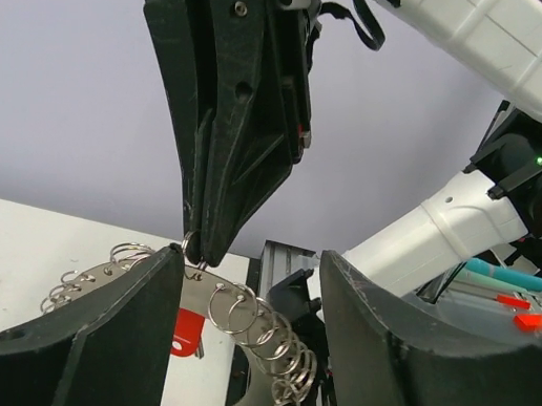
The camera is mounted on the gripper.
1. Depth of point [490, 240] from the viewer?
345 millimetres
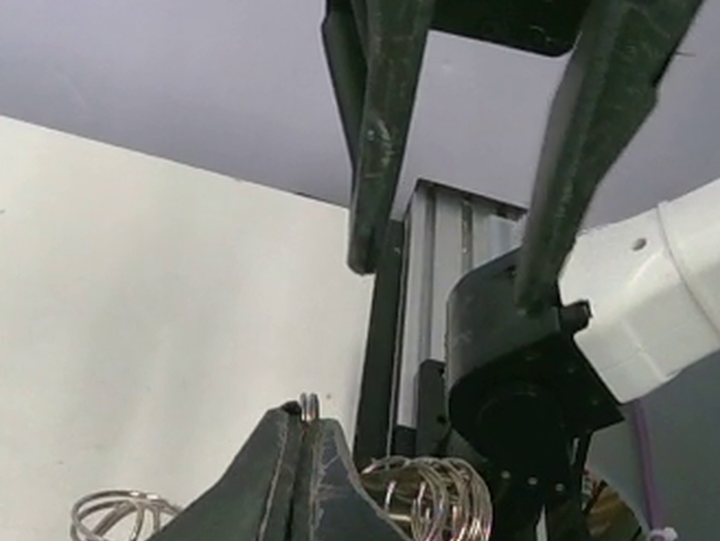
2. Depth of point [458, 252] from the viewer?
646 millimetres
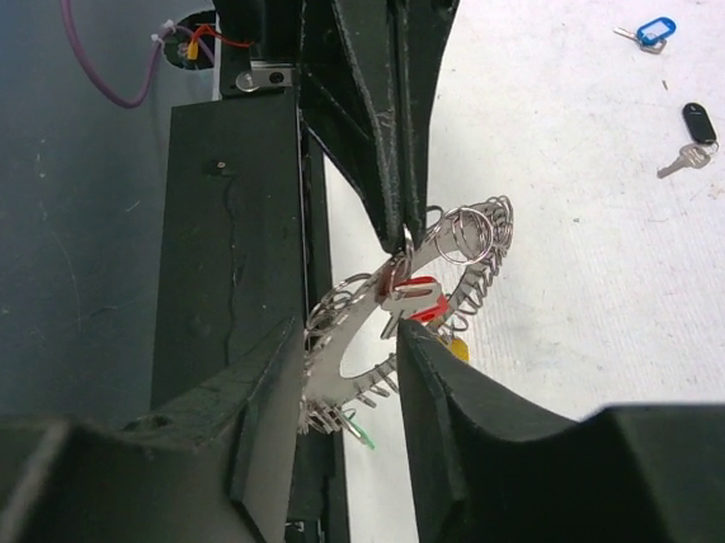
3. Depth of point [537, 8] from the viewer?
545 millimetres
